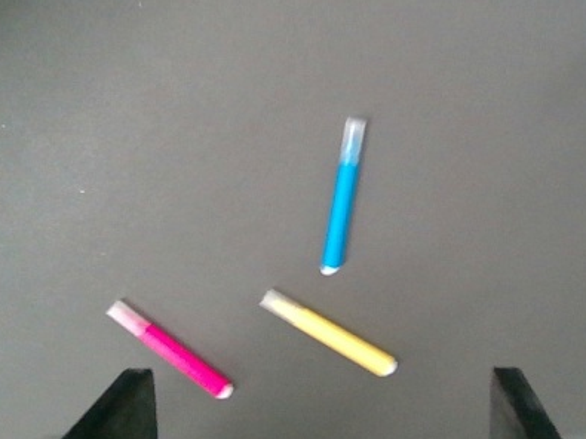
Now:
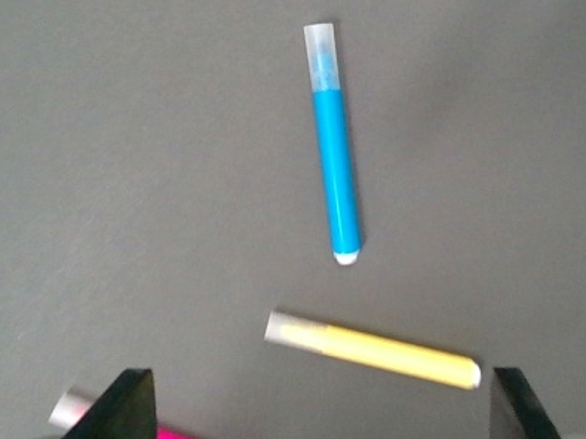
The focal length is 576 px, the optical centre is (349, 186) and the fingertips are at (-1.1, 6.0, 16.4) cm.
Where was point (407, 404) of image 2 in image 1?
[340, 373]
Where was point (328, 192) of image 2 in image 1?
[329, 226]
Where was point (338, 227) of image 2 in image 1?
[328, 250]
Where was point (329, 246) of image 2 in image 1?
[319, 260]
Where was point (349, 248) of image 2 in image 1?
[333, 264]
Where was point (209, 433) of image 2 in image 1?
[203, 352]
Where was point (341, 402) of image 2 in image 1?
[298, 359]
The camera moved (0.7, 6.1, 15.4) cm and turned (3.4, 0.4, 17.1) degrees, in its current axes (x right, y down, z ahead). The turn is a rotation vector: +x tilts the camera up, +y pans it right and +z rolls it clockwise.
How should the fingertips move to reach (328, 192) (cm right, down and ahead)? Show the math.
Same point in image 1: (329, 226)
Lens distortion: small
Corrected for the turn = (329, 226) rotated by (-3.4, -0.4, -17.1) degrees = (343, 265)
Shift in y = 265 - 192 = 73 px
Pixels from centre = 265 - 186 = 79 px
Depth = (focal length × move down - pixels from centre × move ahead) / shift = (576 × 6.1 - 79 × 15.4) / 73 = (3513.6 - 1216.6) / 73 = 2297 / 73 = 31.5 cm
Right of the camera = (x - centre x) × depth / focal length = (328 - 349) × 31.5 / 576 = -1.1 cm
Down from the camera = (y - centre y) × depth / focal length = (192 - 186) × 31.5 / 576 = 0.3 cm
From the fingertips = (right, down, depth) - fingertips = (-1.1, 0.3, 31.5) - (-1.1, 6.0, 16.4) = (0.0, -5.7, 15.1) cm
Is that point where the fingertips would close? no
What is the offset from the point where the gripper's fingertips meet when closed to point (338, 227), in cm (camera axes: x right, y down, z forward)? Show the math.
Same point in image 1: (328, 250)
Lens distortion: small
Corrected for the turn = (328, 250) rotated by (-3.4, -0.4, -17.1) degrees = (349, 288)
Shift in y = 288 - 227 = 61 px
Pixels from centre = 288 - 186 = 102 px
Depth = (focal length × move down - pixels from centre × move ahead) / shift = (576 × 6.1 - 102 × 15.4) / 61 = (3513.6 - 1570.8) / 61 = 1942.8 / 61 = 31.8 cm
Right of the camera = (x - centre x) × depth / focal length = (338 - 349) × 31.8 / 576 = -0.6 cm
Down from the camera = (y - centre y) × depth / focal length = (227 - 186) × 31.8 / 576 = 2.3 cm
From the fingertips = (right, down, depth) - fingertips = (-0.6, 2.3, 31.8) - (-1.1, 6.0, 16.4) = (0.5, -3.7, 15.4) cm
Is that point where the fingertips would close? no
